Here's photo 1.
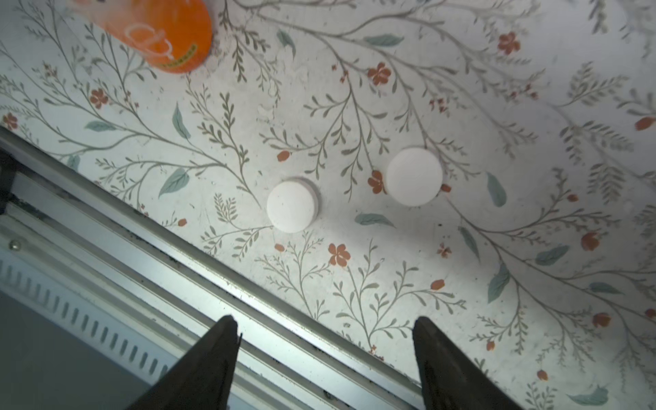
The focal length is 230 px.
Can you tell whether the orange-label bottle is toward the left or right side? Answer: left
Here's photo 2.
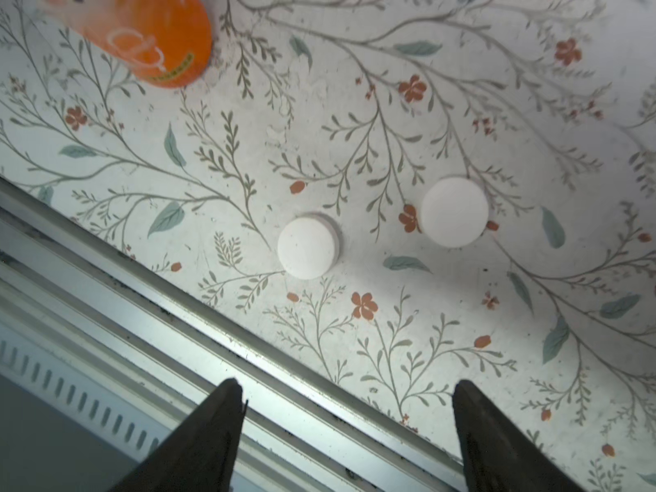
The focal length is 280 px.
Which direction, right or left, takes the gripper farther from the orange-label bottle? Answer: right
